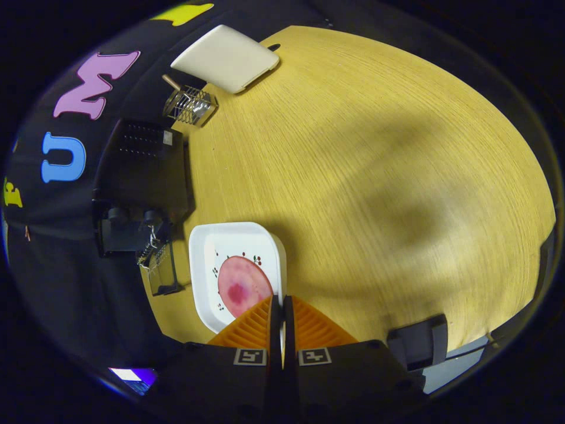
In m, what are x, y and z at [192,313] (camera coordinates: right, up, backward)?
(-0.193, -0.245, -0.324)

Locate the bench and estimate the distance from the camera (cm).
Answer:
[374,176], 15.6 cm

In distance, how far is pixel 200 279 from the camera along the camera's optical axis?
23.1 cm

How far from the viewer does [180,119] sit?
34.0 cm

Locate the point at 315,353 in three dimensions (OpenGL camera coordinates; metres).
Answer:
(0.013, -0.067, -0.059)

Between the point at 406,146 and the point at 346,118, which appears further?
the point at 346,118

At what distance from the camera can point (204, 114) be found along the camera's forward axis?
0.330 m

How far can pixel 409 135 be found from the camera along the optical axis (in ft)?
0.442

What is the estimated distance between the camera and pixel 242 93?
287 millimetres

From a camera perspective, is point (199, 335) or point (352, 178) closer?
point (352, 178)

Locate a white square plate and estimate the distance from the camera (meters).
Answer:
[209, 247], 0.238 meters

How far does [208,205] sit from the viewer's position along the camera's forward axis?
0.300 m

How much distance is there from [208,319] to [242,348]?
192mm

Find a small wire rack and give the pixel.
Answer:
[190, 105]

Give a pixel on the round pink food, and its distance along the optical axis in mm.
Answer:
(243, 286), 182 mm

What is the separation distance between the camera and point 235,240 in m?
0.204

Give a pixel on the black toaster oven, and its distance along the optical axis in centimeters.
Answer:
[142,188], 25.7 centimeters

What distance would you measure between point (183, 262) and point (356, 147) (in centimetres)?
37.9

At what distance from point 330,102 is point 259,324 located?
24.8 cm

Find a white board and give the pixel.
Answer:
[225, 58]

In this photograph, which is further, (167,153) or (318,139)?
(167,153)

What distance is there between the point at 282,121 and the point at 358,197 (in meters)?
0.149

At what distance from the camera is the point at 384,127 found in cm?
14.9
